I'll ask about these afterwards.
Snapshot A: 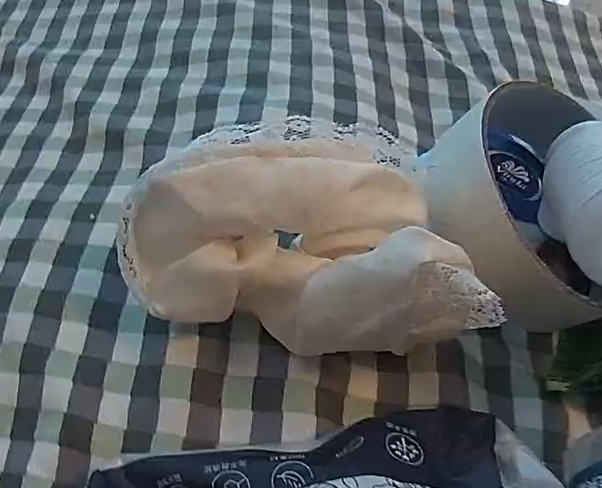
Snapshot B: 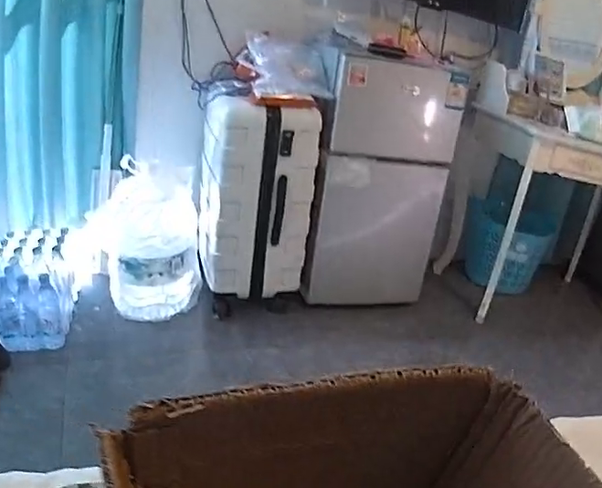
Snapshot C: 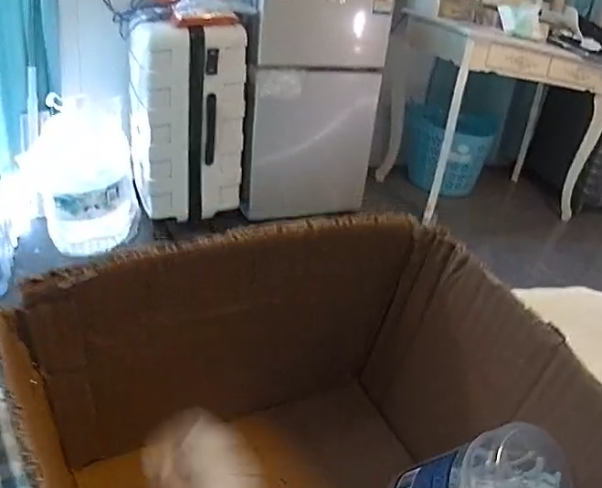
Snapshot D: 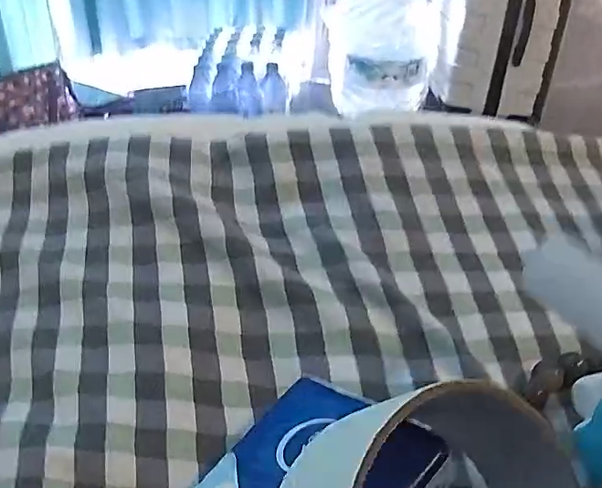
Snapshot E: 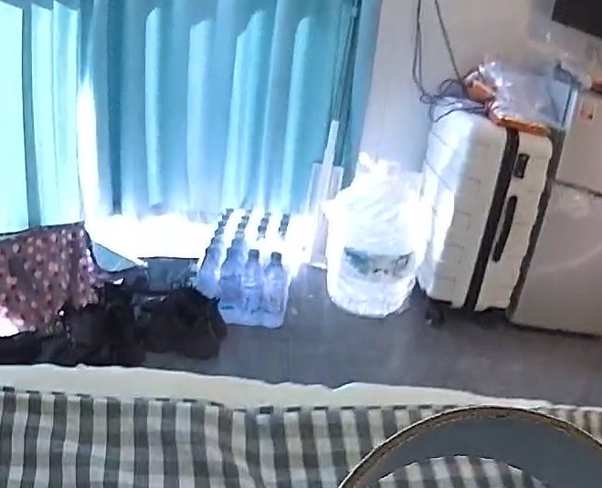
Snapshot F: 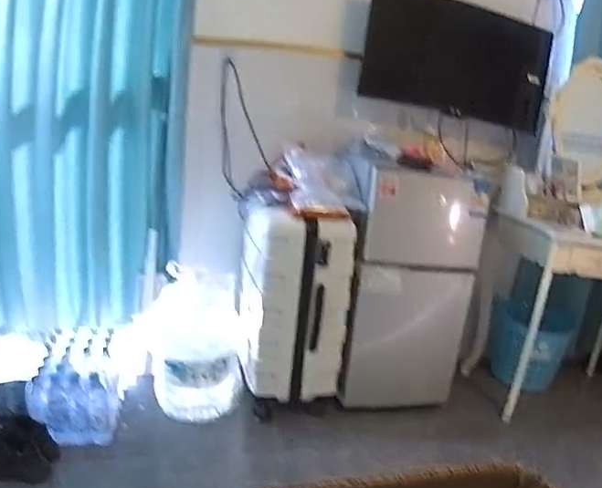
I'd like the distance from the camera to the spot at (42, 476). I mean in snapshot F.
The estimated depth of the spot at (42, 476) from the camera is 130.9 cm.
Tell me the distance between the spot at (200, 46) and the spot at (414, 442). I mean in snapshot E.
distance from the spot at (200, 46) to the spot at (414, 442) is roughly 190.6 cm
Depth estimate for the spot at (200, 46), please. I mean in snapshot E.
From the lens, the spot at (200, 46) is about 183.0 cm away.
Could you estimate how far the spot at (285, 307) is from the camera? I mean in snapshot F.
The distance between the lens and the spot at (285, 307) is 163.7 cm.
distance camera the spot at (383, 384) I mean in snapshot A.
The distance from the camera to the spot at (383, 384) is 15.9 cm.
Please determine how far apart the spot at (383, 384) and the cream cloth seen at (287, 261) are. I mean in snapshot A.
The distance separating the spot at (383, 384) and the cream cloth seen at (287, 261) is roughly 4.7 cm.
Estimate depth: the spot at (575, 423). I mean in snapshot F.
The depth of the spot at (575, 423) is 187.2 cm.
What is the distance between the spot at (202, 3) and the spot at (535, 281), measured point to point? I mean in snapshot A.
Straight-line distance, the spot at (202, 3) to the spot at (535, 281): 22.4 cm.
